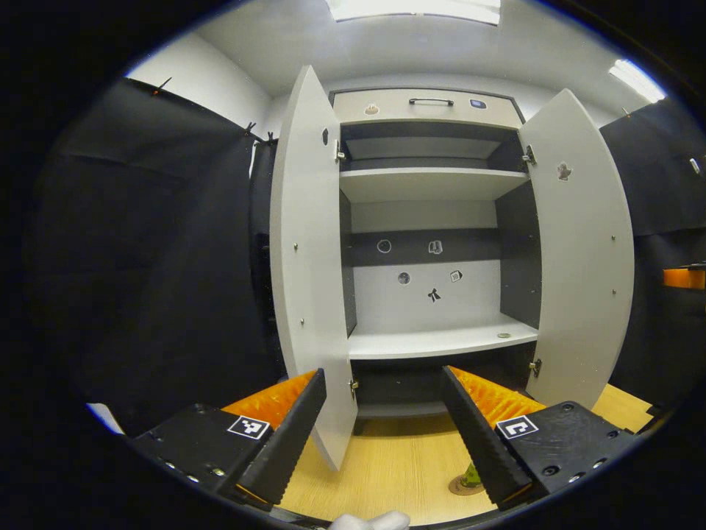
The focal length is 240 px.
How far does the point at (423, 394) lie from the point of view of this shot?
0.532 m

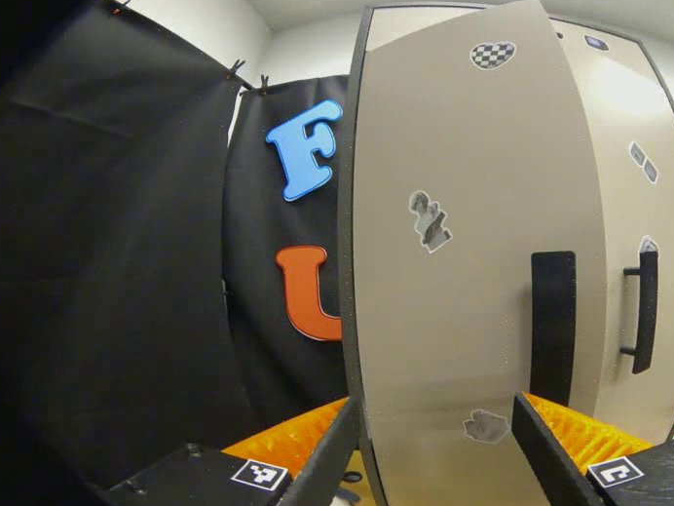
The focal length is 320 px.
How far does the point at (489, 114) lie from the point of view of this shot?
0.238 m

